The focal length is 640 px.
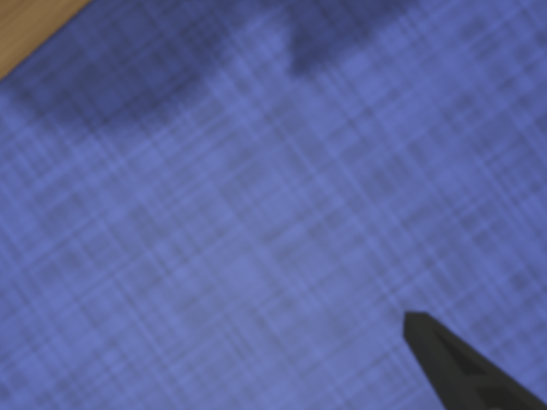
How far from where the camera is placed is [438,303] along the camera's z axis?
0.987ft

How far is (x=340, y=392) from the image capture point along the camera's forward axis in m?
0.301

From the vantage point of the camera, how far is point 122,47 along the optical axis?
0.269 m

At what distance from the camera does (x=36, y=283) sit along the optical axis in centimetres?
27.8

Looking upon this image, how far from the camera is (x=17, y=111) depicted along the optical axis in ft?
0.877

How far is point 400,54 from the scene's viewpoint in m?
0.284

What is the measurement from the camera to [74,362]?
0.935 ft
